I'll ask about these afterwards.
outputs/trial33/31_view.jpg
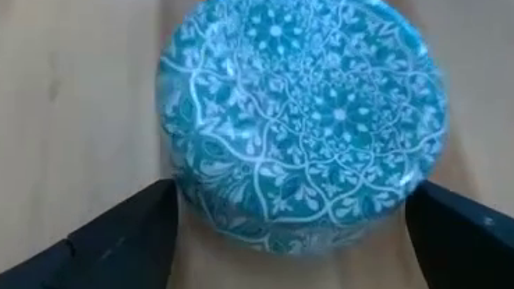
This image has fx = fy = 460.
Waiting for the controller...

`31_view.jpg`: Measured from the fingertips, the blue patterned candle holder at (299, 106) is 29 mm away.
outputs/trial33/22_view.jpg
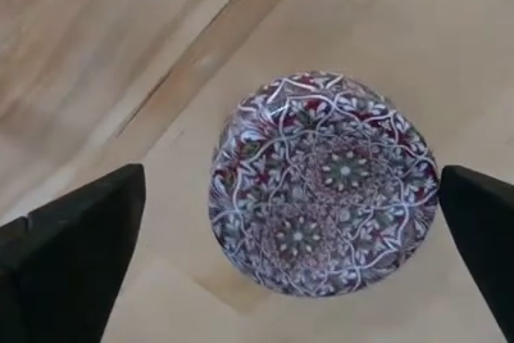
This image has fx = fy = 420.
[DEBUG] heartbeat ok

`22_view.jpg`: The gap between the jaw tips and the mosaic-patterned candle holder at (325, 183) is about 14 mm.
